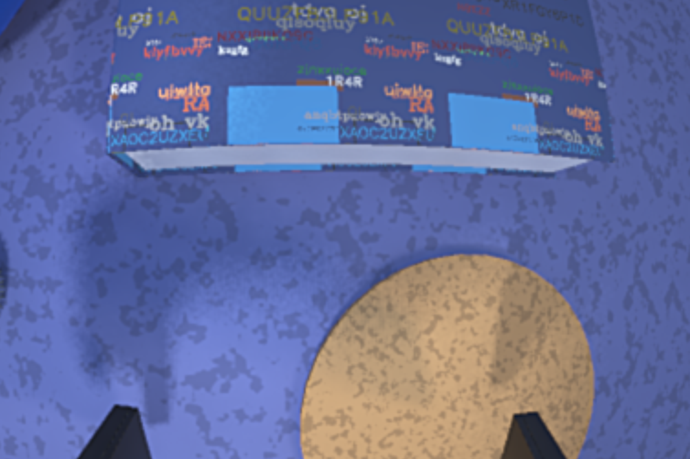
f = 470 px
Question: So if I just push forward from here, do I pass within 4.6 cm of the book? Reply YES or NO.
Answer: NO

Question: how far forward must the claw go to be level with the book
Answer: 3.0 cm

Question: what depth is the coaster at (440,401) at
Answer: 14.0 cm

